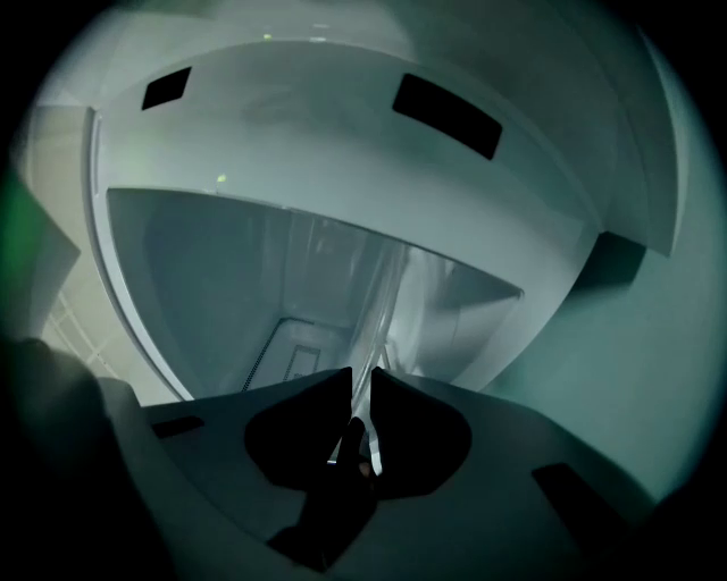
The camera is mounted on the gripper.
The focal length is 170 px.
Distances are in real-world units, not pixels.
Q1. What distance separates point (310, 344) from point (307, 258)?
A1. Close to 180 millimeters.

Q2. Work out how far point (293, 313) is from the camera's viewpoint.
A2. Roughly 369 millimeters from the viewpoint.

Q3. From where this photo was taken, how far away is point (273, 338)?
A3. Close to 315 millimeters.

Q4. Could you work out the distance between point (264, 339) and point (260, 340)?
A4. ~9 millimeters

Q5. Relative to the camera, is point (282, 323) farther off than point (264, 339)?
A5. yes

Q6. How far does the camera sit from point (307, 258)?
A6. I'd estimate 315 millimeters.

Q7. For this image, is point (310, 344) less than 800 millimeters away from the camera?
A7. yes

